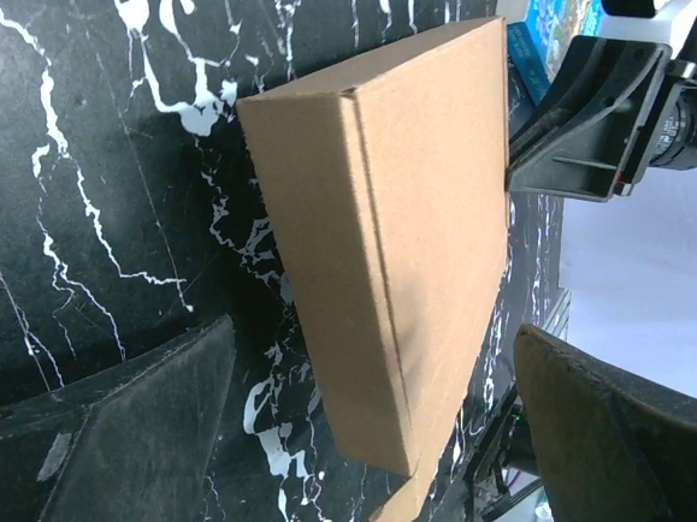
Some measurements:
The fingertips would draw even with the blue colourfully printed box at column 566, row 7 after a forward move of 0.336 m.
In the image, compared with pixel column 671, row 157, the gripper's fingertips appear lower.
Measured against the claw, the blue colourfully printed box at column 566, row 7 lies right.
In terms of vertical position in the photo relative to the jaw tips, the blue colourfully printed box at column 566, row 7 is further up.
